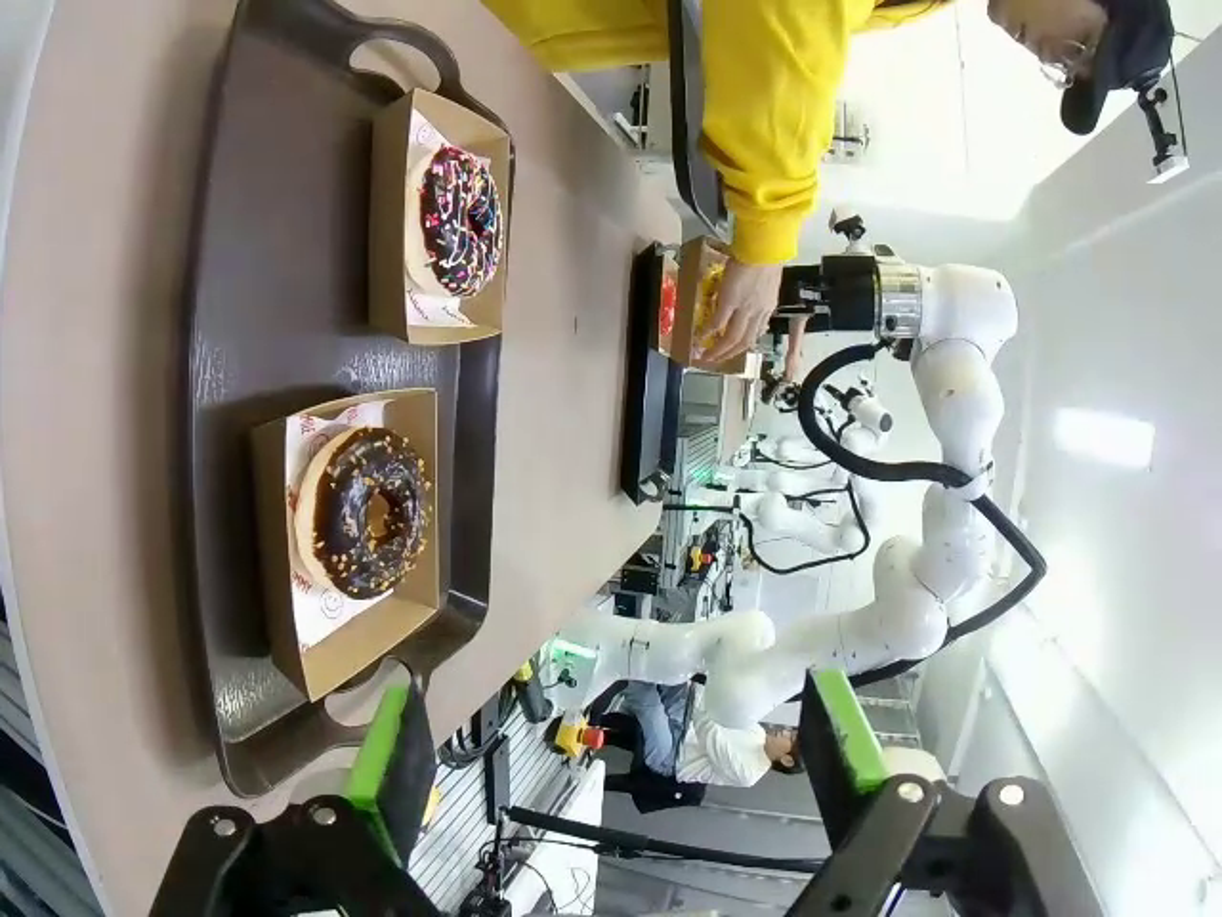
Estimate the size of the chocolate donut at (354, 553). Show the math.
True span ≈ 8.9 cm
Edges: (349, 596), (373, 428)
Apparent span = sqrt((373 - 349)^2 + (596 - 428)^2) = 170 px
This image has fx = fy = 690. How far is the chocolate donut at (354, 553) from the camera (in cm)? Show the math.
Depth = focal length * true span / apparent span = 690 * 8.9 / 170 = 36.1 cm
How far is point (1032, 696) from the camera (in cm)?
309.4
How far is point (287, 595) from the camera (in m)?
0.294
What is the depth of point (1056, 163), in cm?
351.3
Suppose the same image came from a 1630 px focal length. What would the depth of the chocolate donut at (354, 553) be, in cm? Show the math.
Depth = focal length * true span / apparent span = 1630 * 8.9 / 170 = 85.3 cm
